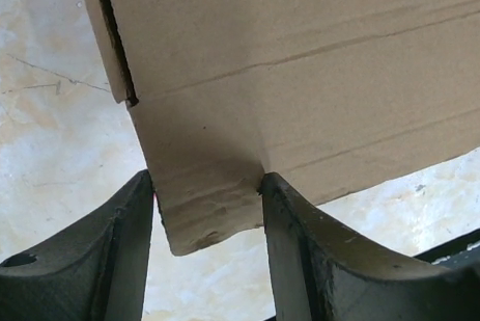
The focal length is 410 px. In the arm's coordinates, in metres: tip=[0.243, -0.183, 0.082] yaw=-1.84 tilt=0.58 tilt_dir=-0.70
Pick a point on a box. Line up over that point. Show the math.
Box: at (329, 34)
Going straight down, the gripper lands at: (214, 183)
Offset right in the picture ≈ 0.039 m
Offset up in the picture ≈ 0.052 m
Picture right, in the arm's axes = (cos(yaw), sin(yaw)) = (cos(-1.84), sin(-1.84)) = (-0.266, -0.964)
Picture up, in the arm's axes = (-sin(yaw), cos(yaw)) = (0.964, -0.266)
Move = offset right × picture right + offset up × picture up = 0.039 × (-0.266, -0.964) + 0.052 × (0.964, -0.266) = (0.040, -0.051) m
Target = tip + move = (0.243, -0.183) + (0.040, -0.051) = (0.283, -0.234) m
Distance to move = √(0.040² + (-0.051)²) = 0.065 m
Already lined up (within 0.02 m)? 0.065 ≥ 0.02, so no
